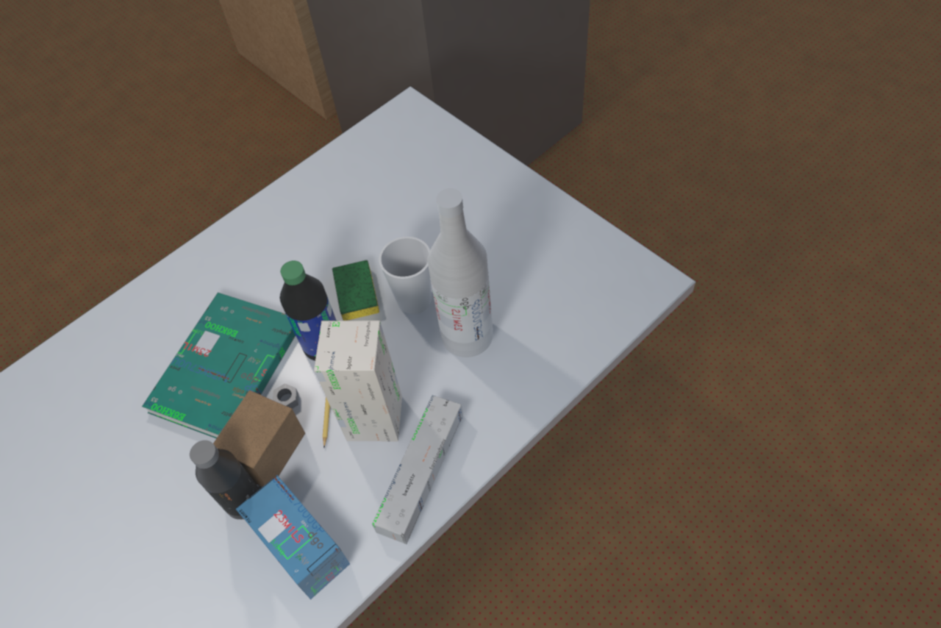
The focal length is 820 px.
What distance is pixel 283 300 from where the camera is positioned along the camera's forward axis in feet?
3.54

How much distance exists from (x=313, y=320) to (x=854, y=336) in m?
1.54

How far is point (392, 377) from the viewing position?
106.2cm

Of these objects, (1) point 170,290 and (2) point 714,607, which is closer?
(1) point 170,290

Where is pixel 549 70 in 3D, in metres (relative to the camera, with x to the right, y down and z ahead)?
(0.217, -0.669, 2.244)

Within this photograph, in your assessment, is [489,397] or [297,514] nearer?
[297,514]

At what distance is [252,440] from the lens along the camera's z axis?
3.402ft

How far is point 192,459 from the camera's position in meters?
0.94

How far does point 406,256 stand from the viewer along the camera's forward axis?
1.19 m

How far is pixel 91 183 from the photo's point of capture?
2552 mm

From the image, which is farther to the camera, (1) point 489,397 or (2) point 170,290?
(2) point 170,290

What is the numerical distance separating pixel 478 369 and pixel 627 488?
2.903ft

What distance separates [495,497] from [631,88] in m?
1.43

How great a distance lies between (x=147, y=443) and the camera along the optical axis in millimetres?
1131

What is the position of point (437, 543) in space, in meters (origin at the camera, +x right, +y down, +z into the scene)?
(-0.075, 0.522, 1.861)

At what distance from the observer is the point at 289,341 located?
3.926ft

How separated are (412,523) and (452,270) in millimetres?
322
